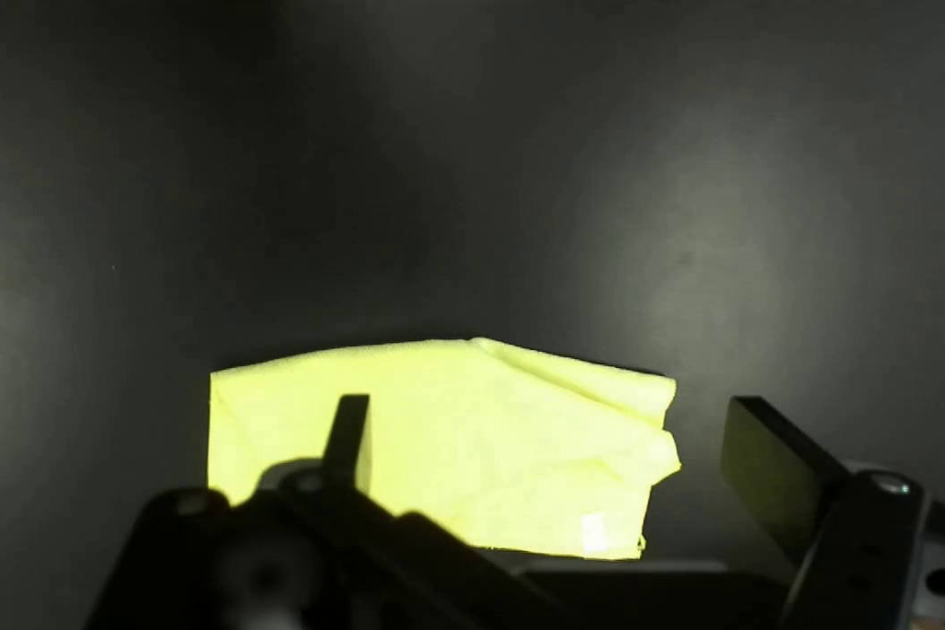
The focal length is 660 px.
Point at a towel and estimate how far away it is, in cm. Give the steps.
Location: (524, 450)
Edges: (211, 394), (668, 475)
Size in the image = sqrt((668 - 211)^2 + (475 - 394)^2) = 464 px
Physical size ≈ 37.8 cm
Distance from the camera = focal length * physical size / size in the image = 660 * 37.8 / 464 = 53.8 cm
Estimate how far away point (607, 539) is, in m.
0.567
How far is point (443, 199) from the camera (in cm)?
48.7
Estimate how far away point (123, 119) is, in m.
0.457
